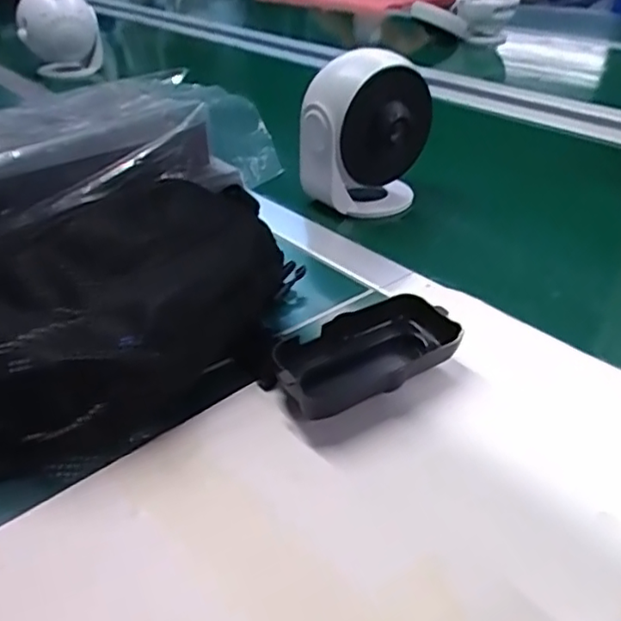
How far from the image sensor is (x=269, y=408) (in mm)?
349

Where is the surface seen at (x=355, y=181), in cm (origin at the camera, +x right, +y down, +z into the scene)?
(4.0, -11.6, 56.4)

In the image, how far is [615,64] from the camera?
114.2 centimetres

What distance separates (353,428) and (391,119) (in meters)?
0.299

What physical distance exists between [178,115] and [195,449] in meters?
0.259

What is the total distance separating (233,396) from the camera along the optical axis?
0.359m

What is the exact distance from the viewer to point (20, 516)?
289 mm

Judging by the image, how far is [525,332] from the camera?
40.5cm

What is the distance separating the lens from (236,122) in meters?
0.505

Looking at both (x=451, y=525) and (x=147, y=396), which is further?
(x=147, y=396)

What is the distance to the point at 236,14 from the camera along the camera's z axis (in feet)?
6.935

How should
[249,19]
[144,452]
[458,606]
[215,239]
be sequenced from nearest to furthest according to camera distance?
1. [458,606]
2. [144,452]
3. [215,239]
4. [249,19]

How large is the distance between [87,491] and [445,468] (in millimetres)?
175

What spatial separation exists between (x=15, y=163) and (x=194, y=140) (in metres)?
0.134

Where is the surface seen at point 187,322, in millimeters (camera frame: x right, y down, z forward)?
(-71, 7, 365)

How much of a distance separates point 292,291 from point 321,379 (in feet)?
0.339

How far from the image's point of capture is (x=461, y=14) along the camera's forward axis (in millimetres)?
1185

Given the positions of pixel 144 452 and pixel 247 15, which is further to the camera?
pixel 247 15

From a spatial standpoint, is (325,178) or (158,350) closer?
(158,350)

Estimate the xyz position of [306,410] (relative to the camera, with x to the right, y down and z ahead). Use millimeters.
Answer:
(-2, 53, 333)

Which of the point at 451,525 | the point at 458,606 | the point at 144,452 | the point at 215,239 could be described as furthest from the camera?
the point at 215,239

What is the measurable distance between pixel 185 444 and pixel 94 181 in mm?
208

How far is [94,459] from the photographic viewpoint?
31.9 centimetres
